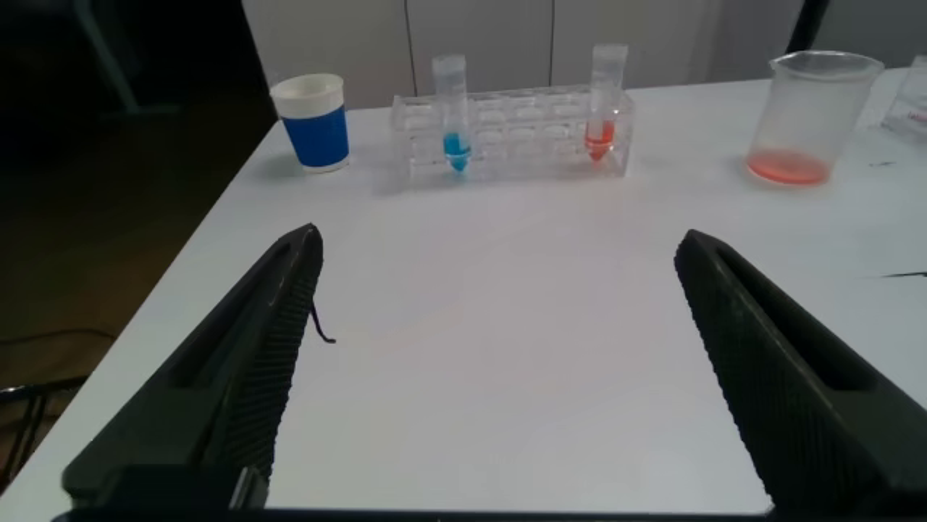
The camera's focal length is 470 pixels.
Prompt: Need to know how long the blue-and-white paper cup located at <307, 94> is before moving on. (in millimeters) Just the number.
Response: 108

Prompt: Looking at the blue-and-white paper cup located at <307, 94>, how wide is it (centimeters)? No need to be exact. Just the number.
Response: 6

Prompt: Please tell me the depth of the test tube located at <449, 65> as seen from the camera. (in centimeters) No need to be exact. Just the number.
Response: 45

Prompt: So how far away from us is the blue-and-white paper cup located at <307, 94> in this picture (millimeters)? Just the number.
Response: 523

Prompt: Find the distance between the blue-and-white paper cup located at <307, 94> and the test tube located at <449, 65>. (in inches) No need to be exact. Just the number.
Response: 7

